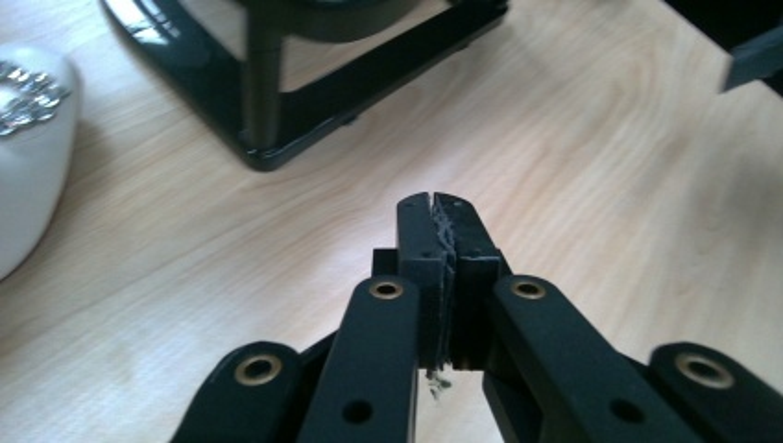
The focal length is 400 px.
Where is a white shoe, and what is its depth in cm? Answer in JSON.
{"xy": [36, 146], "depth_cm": 15.7}
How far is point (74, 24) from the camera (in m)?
0.219
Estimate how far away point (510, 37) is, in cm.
33.8
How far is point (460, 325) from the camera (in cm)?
8.5
